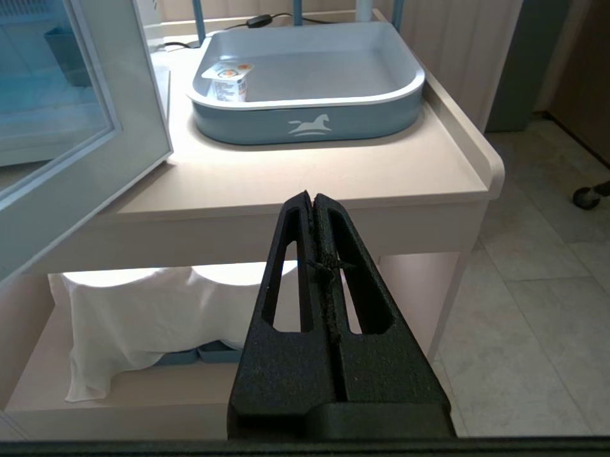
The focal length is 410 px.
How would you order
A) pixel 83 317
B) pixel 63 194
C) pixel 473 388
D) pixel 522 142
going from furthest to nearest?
pixel 522 142, pixel 473 388, pixel 83 317, pixel 63 194

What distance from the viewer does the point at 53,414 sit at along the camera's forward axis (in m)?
0.797

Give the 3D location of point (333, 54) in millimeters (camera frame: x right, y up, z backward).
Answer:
(52, 332, -792)

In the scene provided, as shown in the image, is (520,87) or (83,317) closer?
(83,317)

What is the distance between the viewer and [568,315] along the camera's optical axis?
1.422 m

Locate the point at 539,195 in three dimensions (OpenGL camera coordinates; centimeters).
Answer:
(99.9, 14.0, -182.6)

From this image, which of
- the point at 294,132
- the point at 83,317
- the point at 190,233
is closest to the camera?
the point at 190,233

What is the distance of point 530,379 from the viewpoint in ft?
4.162

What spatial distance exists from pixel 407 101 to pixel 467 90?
67.5 cm

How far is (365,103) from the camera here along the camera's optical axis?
0.528 m

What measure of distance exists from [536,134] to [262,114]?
6.674ft

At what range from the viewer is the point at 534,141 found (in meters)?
2.099

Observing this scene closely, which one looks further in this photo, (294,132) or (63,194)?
(294,132)

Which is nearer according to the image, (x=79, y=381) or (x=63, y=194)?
(x=63, y=194)

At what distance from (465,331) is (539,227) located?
0.622 meters

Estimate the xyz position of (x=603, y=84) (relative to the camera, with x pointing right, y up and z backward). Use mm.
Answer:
(1391, 673, -2009)

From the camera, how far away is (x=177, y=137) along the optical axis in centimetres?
57.3

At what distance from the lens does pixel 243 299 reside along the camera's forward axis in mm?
711

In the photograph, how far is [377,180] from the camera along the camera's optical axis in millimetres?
488

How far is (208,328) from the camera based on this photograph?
0.763 meters

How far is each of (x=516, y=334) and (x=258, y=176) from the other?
1207 mm

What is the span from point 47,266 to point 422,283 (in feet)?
1.852
